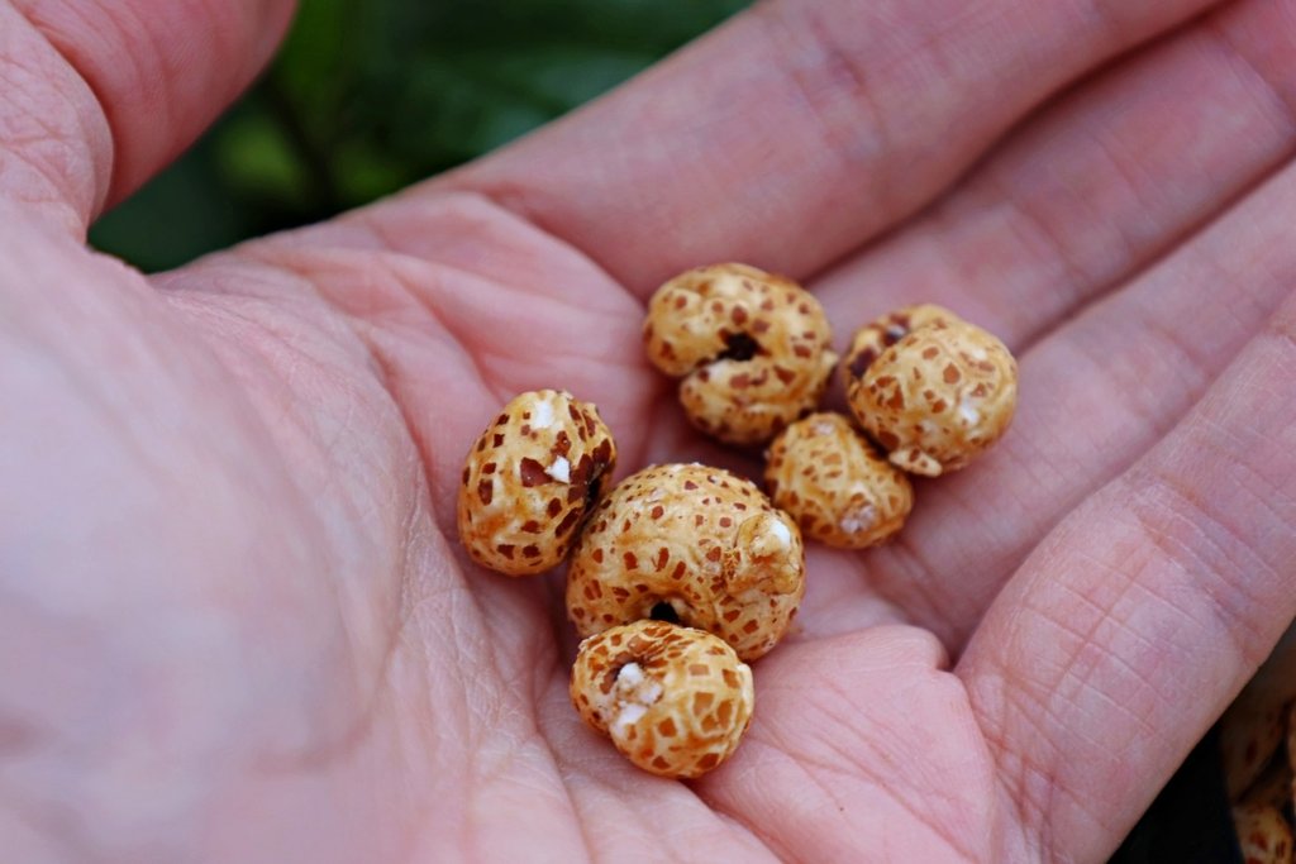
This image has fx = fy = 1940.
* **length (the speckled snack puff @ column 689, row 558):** 0.022 m
